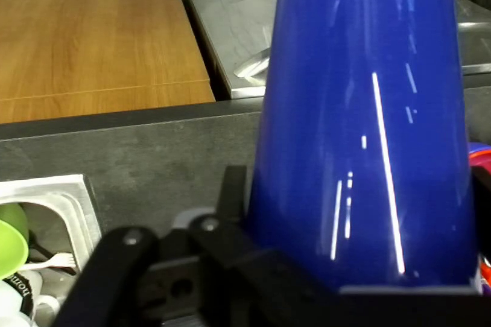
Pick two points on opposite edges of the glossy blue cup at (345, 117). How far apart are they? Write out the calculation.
Real size ≈ 6.5 cm
Opposite edges: (261, 116), (464, 120)
Apparent size = sqrt((464 - 261)^2 + (120 - 116)^2) = 203 px
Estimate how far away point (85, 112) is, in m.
0.585
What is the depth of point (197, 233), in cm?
11.3
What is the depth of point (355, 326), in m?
0.075
